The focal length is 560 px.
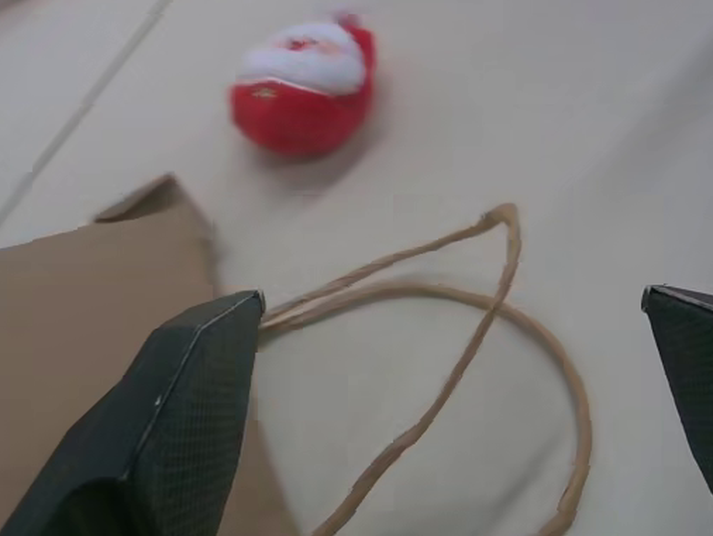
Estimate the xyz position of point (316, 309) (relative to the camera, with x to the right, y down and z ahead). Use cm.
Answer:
(-1.4, 1.5, 20.4)

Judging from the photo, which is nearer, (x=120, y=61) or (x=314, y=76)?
(x=314, y=76)

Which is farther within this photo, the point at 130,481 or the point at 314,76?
the point at 314,76

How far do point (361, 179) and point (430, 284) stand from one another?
0.065 metres

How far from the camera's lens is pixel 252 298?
9.7cm

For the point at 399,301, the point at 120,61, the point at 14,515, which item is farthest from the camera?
the point at 120,61

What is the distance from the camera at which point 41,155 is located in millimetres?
337

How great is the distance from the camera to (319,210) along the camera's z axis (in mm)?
234

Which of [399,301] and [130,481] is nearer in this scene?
[130,481]

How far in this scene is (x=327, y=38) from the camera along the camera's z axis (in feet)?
0.775

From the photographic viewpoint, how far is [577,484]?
13.8 centimetres

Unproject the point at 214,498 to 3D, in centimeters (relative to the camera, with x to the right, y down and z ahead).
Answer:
(-1.9, 3.1, 7.6)

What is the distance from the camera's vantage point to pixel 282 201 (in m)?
0.243

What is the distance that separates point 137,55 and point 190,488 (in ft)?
1.244

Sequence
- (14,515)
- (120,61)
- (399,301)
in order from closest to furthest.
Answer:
(14,515), (399,301), (120,61)

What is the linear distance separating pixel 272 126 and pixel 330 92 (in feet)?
0.092

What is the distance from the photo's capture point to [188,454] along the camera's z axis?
69 mm

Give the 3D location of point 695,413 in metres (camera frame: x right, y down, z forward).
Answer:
(0.054, 0.023, 0.084)

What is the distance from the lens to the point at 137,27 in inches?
16.06

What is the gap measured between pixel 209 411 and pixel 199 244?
0.170m

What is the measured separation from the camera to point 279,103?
229 mm
